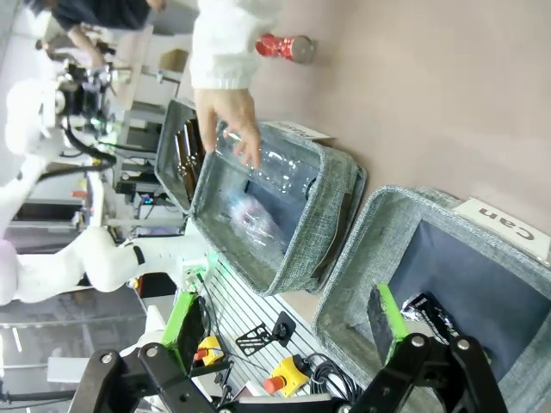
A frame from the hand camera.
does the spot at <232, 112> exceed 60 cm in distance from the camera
No
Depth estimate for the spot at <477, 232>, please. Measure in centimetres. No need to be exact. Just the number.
24
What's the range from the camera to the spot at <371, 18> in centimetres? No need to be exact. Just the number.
41
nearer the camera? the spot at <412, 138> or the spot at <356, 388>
spot at <412, 138>
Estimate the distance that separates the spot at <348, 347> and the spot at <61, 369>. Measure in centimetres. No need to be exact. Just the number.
118
